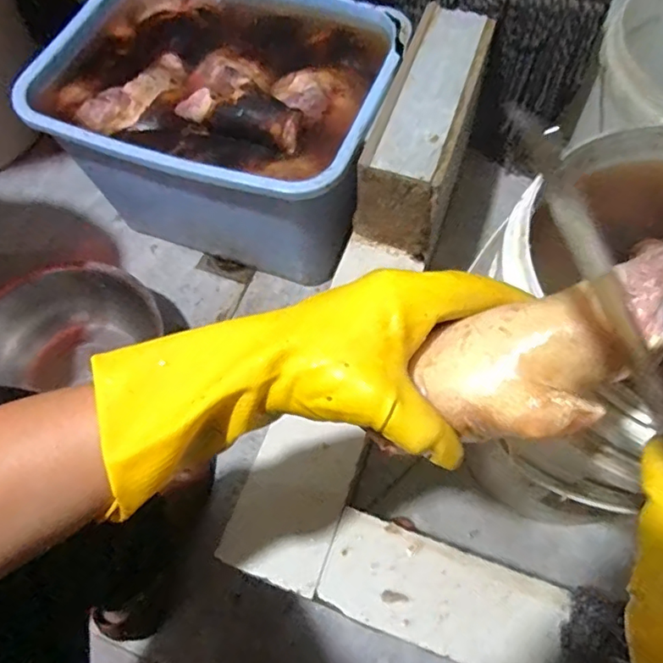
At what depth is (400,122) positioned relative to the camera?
2.078 ft

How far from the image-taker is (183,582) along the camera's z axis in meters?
0.758

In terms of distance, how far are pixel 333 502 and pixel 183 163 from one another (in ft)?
1.466

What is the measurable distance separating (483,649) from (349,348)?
1.257ft

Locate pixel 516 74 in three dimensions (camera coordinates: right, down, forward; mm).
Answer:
(279, -386, 798)

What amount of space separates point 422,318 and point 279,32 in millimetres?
722

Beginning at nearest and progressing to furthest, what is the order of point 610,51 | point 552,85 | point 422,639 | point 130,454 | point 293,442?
point 130,454, point 422,639, point 293,442, point 610,51, point 552,85

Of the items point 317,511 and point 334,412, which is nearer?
point 334,412

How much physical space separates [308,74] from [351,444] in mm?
521

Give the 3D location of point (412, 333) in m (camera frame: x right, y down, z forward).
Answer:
(0.040, 0.001, 0.267)

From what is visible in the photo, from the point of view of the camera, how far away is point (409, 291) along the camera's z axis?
0.268 m

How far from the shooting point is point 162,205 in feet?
2.776

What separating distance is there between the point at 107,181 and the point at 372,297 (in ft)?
2.448

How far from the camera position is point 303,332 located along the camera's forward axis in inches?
10.42

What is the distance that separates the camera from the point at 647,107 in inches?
23.46

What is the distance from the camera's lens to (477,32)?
70.7cm

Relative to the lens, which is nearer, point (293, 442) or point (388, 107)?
point (293, 442)

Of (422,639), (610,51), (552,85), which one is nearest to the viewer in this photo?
(422,639)

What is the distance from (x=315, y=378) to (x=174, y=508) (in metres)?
0.617

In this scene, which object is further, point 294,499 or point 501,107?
point 501,107

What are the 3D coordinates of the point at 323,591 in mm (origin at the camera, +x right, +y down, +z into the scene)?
(-7, 242, 514)

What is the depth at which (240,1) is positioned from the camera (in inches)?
32.92

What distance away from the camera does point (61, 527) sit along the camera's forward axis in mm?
281
